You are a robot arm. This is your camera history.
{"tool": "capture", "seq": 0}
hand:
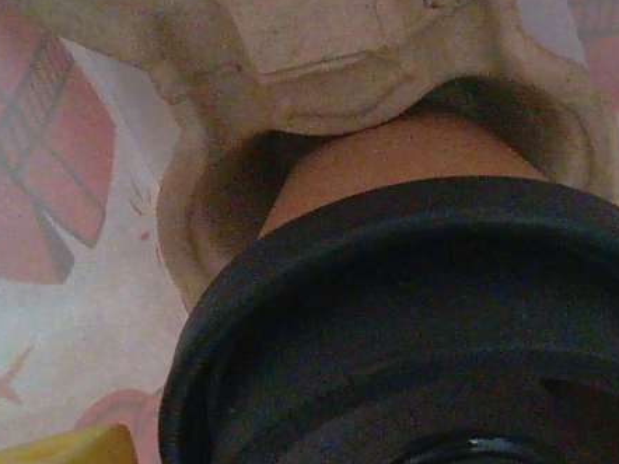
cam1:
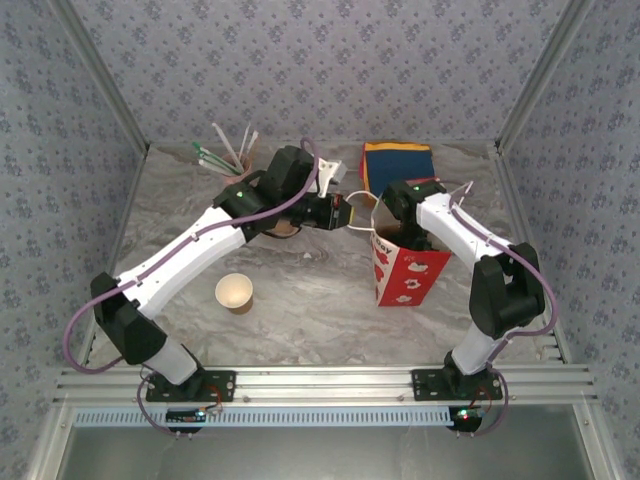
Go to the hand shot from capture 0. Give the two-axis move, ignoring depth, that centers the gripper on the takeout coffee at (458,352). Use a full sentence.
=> The alignment correction needed for the takeout coffee at (458,352) in the gripper's own frame is 0.6 centimeters right and 3.6 centimeters up.
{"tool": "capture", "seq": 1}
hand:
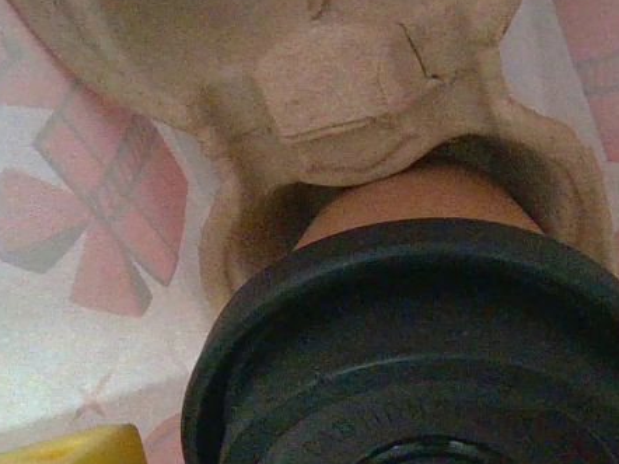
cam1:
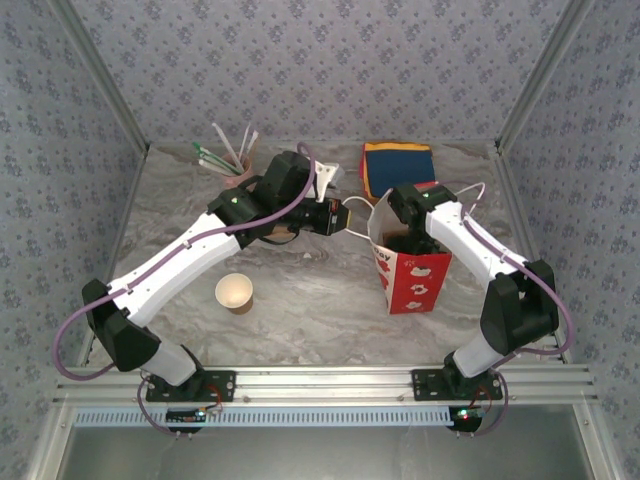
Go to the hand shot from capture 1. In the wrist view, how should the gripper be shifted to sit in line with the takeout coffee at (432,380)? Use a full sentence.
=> Lining up the fingers on the takeout coffee at (432,380) means moving them 0.5 centimeters right and 2.1 centimeters up.
